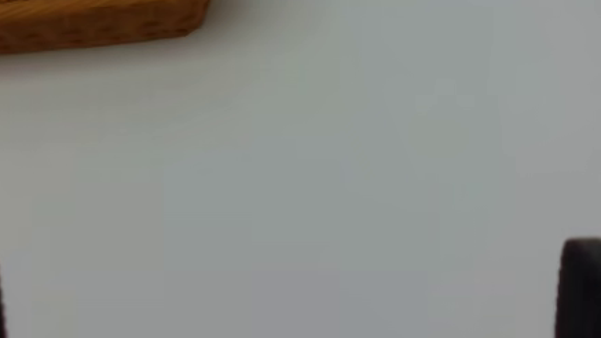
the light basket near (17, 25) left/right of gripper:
left
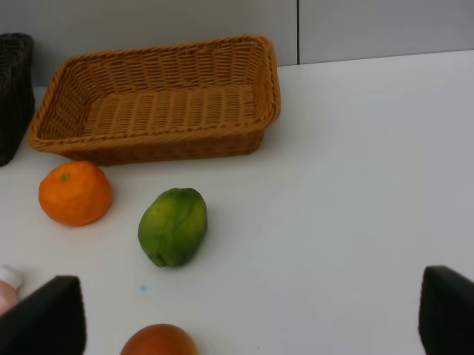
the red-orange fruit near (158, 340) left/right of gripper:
left
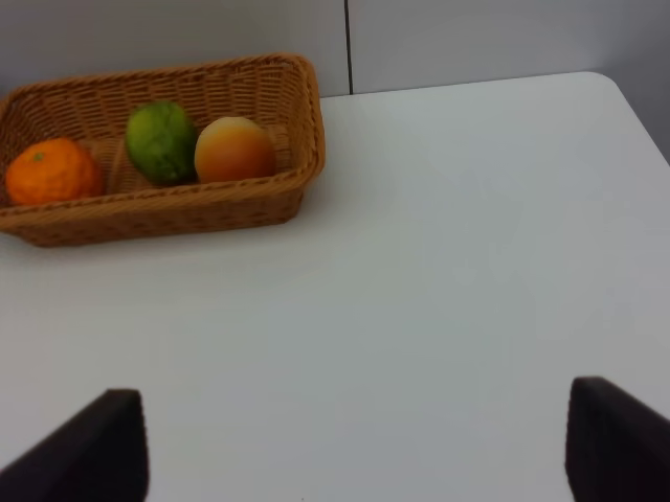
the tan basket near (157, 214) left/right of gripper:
left
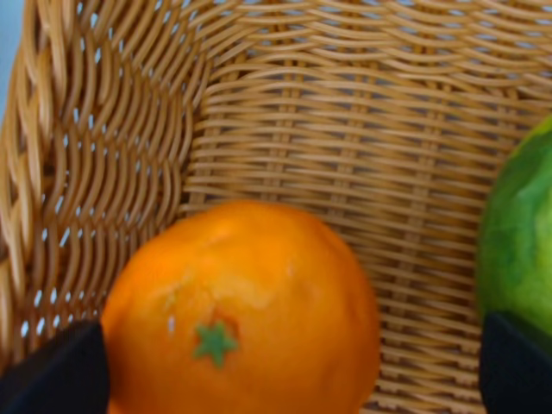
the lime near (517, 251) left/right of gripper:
right
